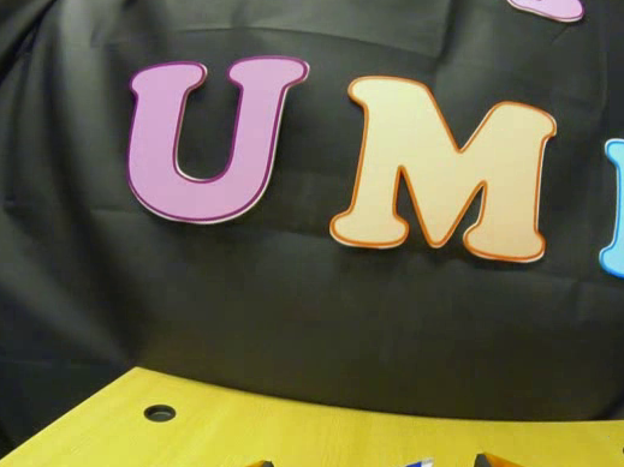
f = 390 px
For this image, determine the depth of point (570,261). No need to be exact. 0.54 metres
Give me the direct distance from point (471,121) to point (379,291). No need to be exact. 0.34 metres
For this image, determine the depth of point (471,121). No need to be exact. 0.55 metres
